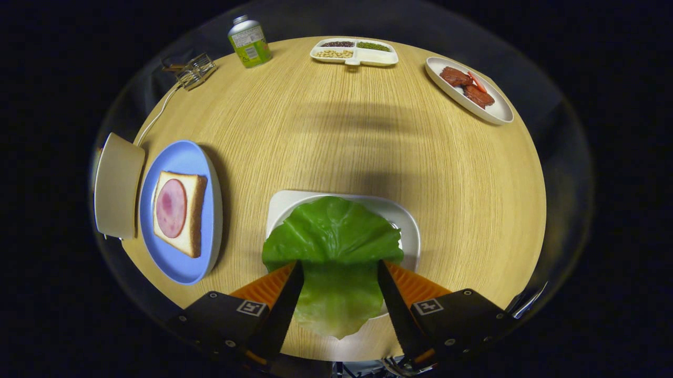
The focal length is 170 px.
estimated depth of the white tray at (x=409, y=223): 15.6 cm.
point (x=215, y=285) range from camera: 15.4 cm.
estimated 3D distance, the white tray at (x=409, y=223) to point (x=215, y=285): 26.0 cm.
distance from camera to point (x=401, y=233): 15.4 cm.
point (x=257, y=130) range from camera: 18.8 cm.
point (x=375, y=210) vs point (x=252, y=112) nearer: Point (x=375, y=210).
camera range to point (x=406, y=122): 18.1 cm.
